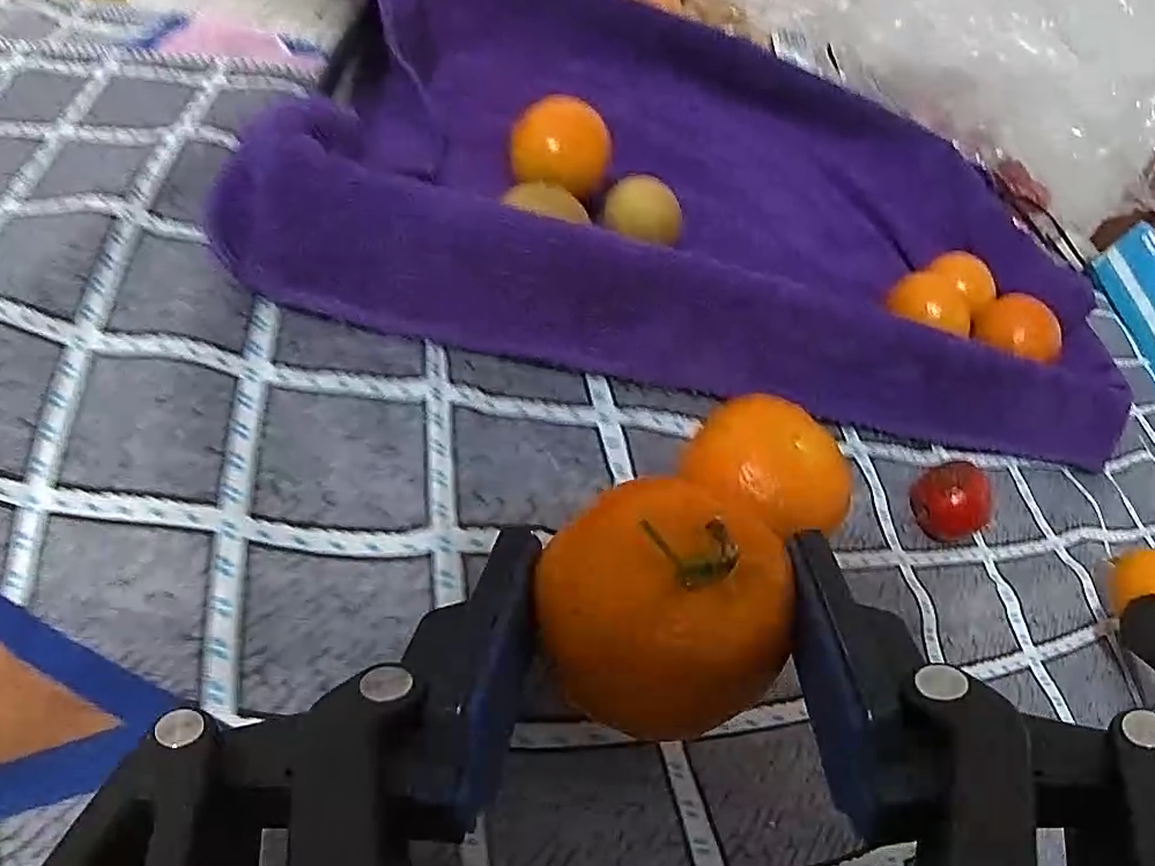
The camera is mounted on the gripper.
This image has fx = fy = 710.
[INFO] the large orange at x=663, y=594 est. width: 4 cm
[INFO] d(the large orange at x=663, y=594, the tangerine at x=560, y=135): 15 cm
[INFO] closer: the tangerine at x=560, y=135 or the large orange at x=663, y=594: the large orange
